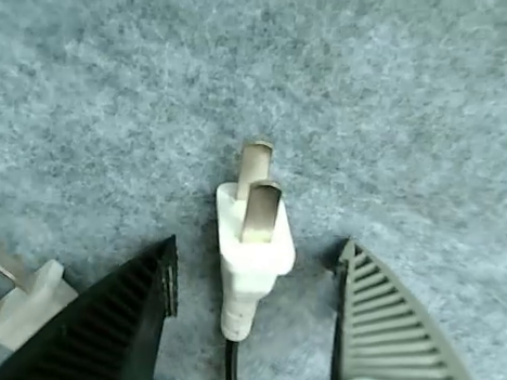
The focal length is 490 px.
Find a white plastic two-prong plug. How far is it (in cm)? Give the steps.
Location: (255, 236)
Opposite edges: (252, 143), (258, 301)
Size in pixels = sqrt((258 - 252)^2 + (301 - 143)^2) = 158 px
Physical size: about 3.5 cm
Distance = focal length * physical size / size in pixels = 490 * 3.5 / 158 = 10.9 cm
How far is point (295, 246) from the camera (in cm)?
12.0
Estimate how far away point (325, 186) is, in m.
0.113
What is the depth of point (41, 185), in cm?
11.2
